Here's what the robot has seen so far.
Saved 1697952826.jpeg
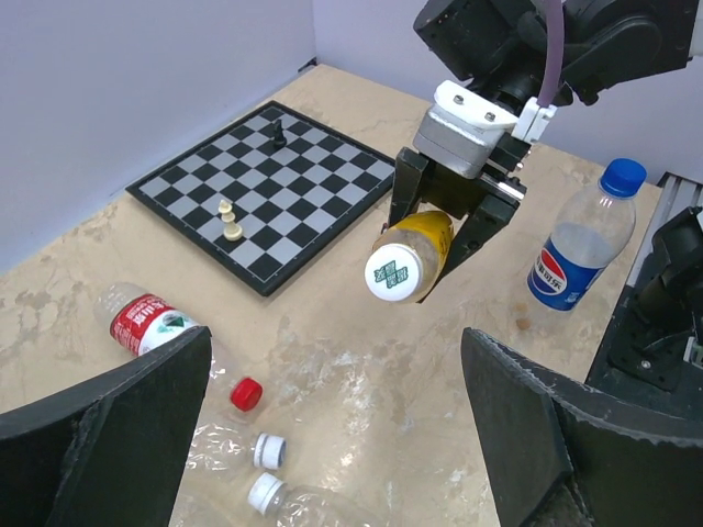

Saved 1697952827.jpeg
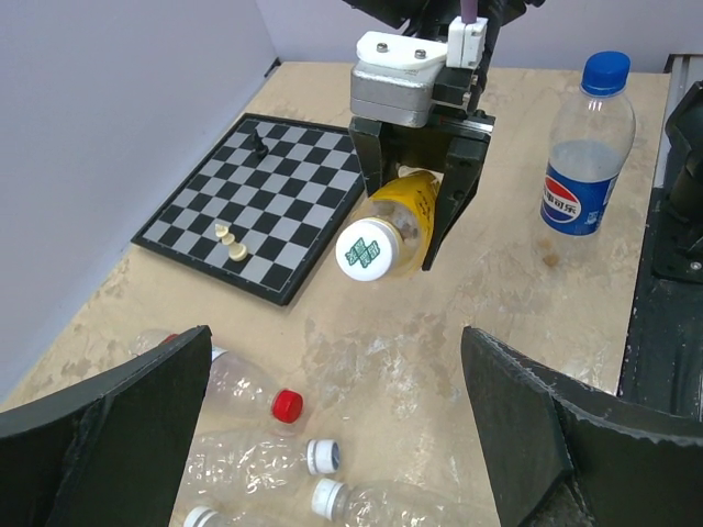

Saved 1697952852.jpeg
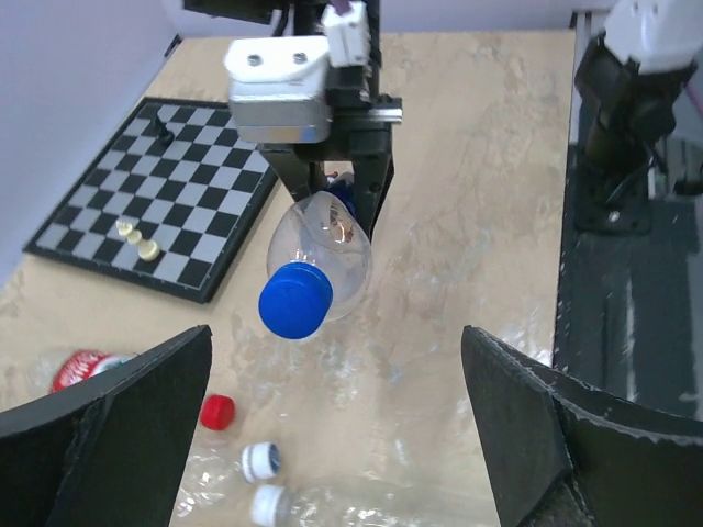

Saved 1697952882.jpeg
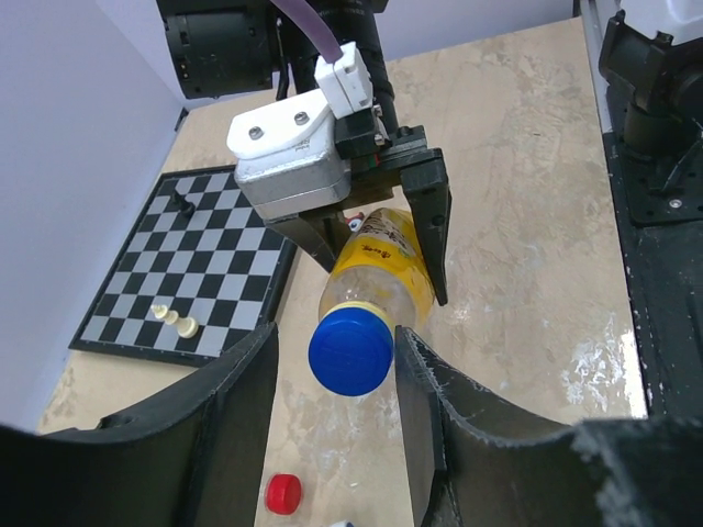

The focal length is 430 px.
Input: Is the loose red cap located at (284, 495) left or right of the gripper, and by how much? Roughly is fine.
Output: Should be 5 cm to the left.
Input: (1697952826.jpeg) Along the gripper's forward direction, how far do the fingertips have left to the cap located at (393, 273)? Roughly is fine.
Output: It's 7 cm.
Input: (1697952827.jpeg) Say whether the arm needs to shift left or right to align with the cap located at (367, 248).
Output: Right.
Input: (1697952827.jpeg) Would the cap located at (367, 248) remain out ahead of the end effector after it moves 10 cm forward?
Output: no
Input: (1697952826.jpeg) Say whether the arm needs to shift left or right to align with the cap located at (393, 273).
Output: Looks like right.
